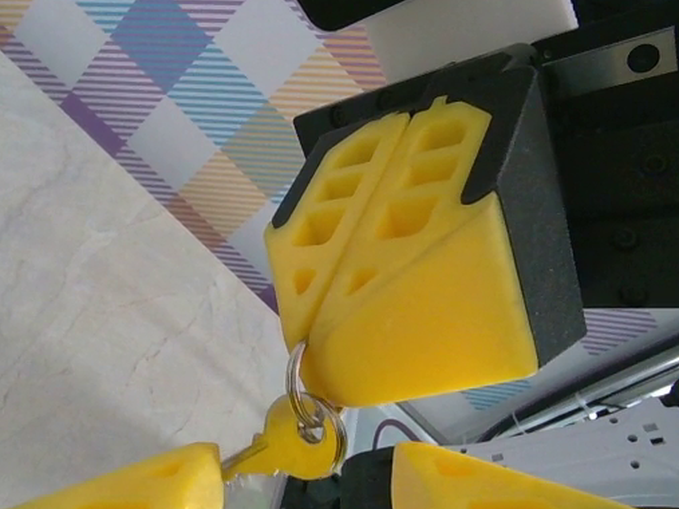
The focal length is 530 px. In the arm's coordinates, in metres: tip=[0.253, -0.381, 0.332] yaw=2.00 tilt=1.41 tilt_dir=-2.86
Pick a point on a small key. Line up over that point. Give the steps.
Small key: at (276, 450)
Where the gripper would land: (307, 470)
Gap right in the picture: about -0.005 m
Gap up in the picture: about 0.003 m
Picture right, in the arm's axes = (cos(yaw), sin(yaw)) = (cos(2.00), sin(2.00)) = (-0.416, 0.909)
Picture up, in the arm's axes = (-sin(yaw), cos(yaw)) = (-0.909, -0.416)
Move = gap right * picture right + gap up * picture up = -0.005 * (-0.416, 0.909) + 0.003 * (-0.909, -0.416) = (-0.001, -0.006) m
Goal = tip + move = (0.253, -0.381) + (-0.001, -0.006) = (0.252, -0.387) m
Distance to move = sqrt((-0.001)^2 + (-0.006)^2) = 0.006 m
Lined up before the move (within 0.02 m)? 0.006 < 0.02, so yes
